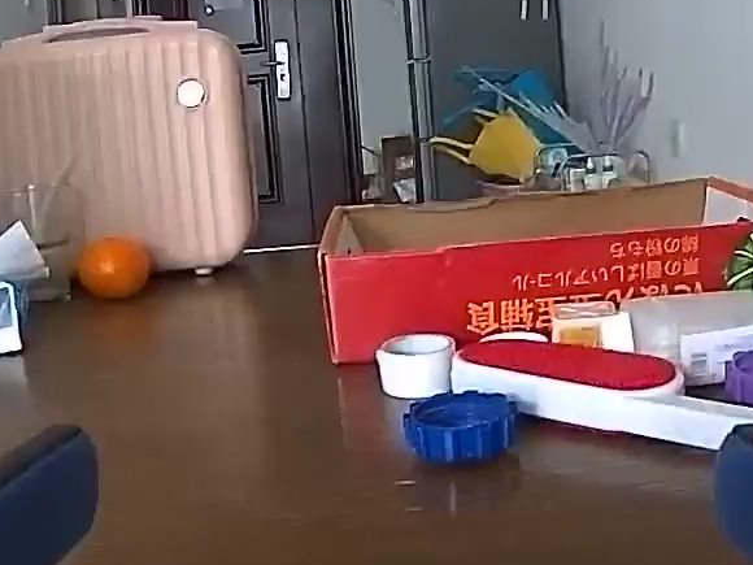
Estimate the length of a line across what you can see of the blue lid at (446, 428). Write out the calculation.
Physical size ≈ 5.2 cm
Edges: (403, 428), (516, 428)
Size in the image = 516 − 403 = 113 px
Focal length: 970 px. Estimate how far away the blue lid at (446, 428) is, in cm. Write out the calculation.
Distance = focal length × physical size ÷ size in the image = 970 × 5.2 ÷ 113 = 44.6 cm
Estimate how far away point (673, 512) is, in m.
0.365
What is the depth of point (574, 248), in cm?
59.2
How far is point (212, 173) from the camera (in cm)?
90.4
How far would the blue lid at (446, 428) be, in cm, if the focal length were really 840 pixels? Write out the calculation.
Distance = focal length × physical size ÷ size in the image = 840 × 5.2 ÷ 113 = 38.7 cm
